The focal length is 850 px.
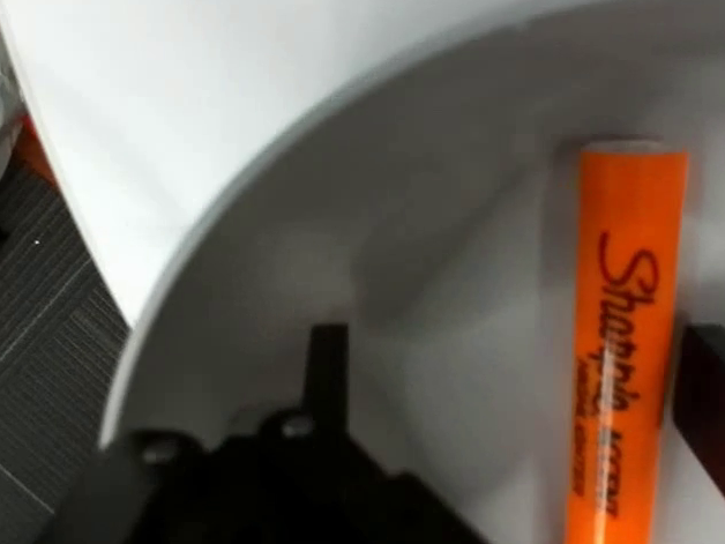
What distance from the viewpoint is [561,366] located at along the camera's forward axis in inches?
7.10

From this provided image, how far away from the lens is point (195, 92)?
176 millimetres

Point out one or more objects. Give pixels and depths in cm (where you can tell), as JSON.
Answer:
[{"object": "orange marker", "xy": [627, 319], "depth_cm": 16.0}, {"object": "white-grey bowl", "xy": [455, 123]}]

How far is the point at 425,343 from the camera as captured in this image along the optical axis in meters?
0.174

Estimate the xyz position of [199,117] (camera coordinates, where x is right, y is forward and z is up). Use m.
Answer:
(-0.034, 0.177, 0.032)

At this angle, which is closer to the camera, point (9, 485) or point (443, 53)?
point (443, 53)

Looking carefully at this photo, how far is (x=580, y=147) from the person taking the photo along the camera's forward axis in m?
0.157

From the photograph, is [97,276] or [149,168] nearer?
[149,168]

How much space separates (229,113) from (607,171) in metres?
0.077

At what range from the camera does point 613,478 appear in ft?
0.561

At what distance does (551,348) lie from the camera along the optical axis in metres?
0.179

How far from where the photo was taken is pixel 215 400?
0.134m

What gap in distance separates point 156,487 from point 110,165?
0.096 m

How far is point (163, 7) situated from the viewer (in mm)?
171

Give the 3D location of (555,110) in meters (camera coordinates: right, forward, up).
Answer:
(0.032, 0.142, 0.027)

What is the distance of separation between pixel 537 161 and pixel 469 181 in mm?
15

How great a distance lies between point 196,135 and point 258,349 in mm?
60

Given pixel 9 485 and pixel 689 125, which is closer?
pixel 689 125
